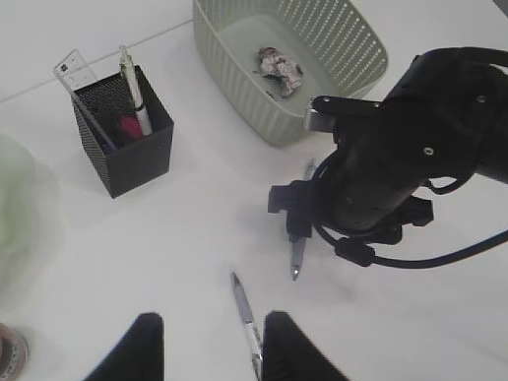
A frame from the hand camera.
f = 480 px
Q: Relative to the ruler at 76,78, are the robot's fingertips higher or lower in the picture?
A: lower
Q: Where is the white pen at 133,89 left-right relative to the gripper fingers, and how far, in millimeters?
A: left by 74 mm
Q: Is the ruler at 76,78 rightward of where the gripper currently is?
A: no
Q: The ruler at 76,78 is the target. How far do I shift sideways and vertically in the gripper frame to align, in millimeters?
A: left by 121 mm; up by 35 mm
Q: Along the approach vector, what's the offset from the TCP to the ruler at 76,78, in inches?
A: 13.9 in
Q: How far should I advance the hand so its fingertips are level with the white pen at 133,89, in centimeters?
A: 37.4 cm
